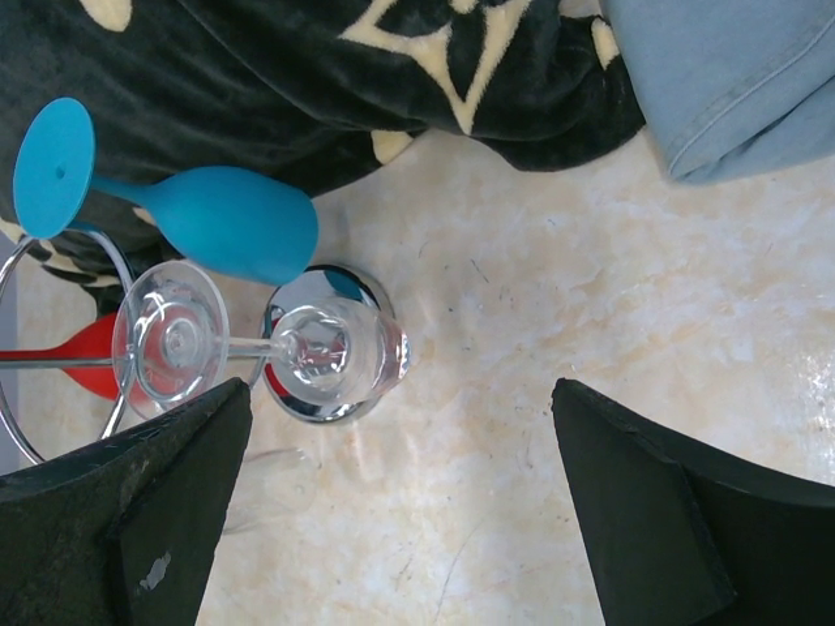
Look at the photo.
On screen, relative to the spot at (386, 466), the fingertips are higher.
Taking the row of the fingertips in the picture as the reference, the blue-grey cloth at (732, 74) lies above it.
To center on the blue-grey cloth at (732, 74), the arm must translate right.
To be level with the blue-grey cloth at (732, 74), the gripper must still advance 0.217 metres.
